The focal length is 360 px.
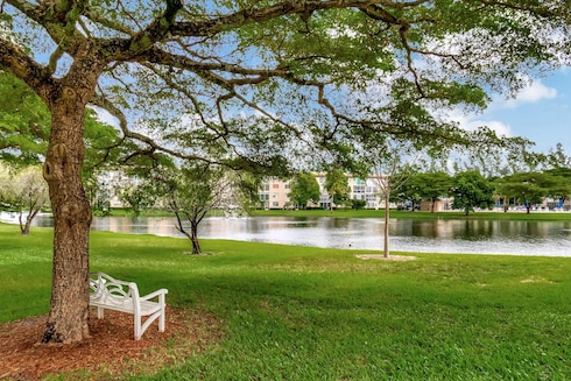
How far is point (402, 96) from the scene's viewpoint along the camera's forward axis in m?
6.50

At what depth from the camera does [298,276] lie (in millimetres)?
10493

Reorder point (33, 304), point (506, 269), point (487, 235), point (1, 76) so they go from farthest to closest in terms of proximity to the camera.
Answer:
1. point (487, 235)
2. point (506, 269)
3. point (1, 76)
4. point (33, 304)

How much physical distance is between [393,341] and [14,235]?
27.6 m

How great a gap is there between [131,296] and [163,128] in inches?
189

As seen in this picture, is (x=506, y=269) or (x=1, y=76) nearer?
(x=1, y=76)

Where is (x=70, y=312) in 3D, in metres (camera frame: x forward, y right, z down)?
(4.49, -2.75, 1.57)

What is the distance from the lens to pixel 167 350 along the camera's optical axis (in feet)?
14.8

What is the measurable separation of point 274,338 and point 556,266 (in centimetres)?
1264

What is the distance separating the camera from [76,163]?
15.0 ft

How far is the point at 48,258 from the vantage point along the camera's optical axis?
1448cm

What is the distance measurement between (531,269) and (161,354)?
12.5 meters

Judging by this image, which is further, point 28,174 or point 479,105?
point 28,174

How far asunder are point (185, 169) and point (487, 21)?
277 inches

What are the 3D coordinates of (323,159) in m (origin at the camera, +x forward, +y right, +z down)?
(7.87, 0.81, -0.67)

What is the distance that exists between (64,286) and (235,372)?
8.01 feet

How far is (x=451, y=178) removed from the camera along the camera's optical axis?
67120 mm

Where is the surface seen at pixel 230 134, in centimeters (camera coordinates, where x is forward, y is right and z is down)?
(826, -127, -126)

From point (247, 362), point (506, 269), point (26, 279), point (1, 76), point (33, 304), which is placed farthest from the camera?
point (506, 269)

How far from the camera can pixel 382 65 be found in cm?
601

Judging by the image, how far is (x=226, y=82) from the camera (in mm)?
6646

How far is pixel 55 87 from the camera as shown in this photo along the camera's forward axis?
4559 mm

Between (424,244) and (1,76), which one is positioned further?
(424,244)
